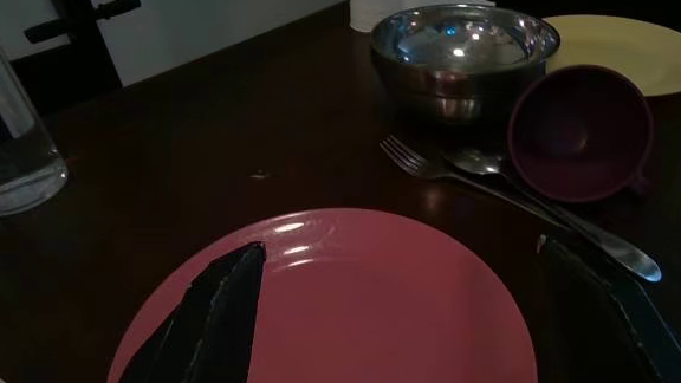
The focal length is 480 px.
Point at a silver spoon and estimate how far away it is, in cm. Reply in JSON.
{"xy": [472, 161], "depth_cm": 38.9}
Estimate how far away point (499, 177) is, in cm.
37.6
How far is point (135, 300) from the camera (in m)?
0.295
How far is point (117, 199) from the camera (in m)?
0.380
